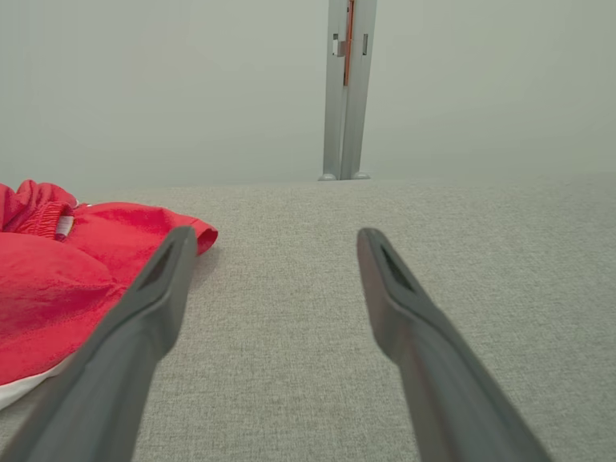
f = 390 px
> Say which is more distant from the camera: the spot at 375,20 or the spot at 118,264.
The spot at 375,20
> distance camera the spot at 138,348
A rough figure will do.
7 centimeters
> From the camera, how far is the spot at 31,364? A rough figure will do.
20 centimeters
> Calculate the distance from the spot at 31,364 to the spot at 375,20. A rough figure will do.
69 centimeters
